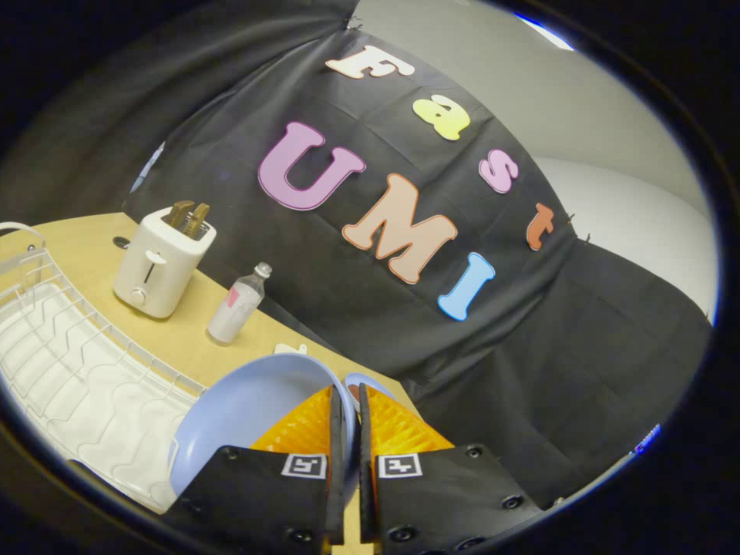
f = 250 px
Prompt: Tell me how far into the scene the point at <210, 352> sits, measured from the camera. In cm, please.
Response: The point at <210, 352> has a depth from the camera of 37.2 cm.

Prompt: Is the point at <166, 298> more in the foreground than the point at <184, 294>?
Response: Yes

Prompt: The point at <348, 203> and the point at <494, 226>: which is further from the camera?
Response: Seen from the camera, of the point at <348, 203> and the point at <494, 226> the further one is the point at <494, 226>.

Prompt: How far from the camera would you say the point at <396, 121> is? In cm, please.
Response: In this image, the depth of the point at <396, 121> is roughly 75.1 cm.

Prompt: how far apart the point at <348, 203> and the point at <421, 193>
In cm, please.
Response: In the real scene, the point at <348, 203> and the point at <421, 193> are separated by 26.9 cm, point to point.

Prompt: How far does the point at <421, 193> lie from the point of view of this shot? In cm, please.
Response: Seen from the camera, the point at <421, 193> lies at a depth of 83.5 cm.

Prompt: How much is the distance from the point at <494, 226> to the point at <184, 294>? In cm, please.
Response: The straight-line distance between the point at <494, 226> and the point at <184, 294> is 110.8 cm.

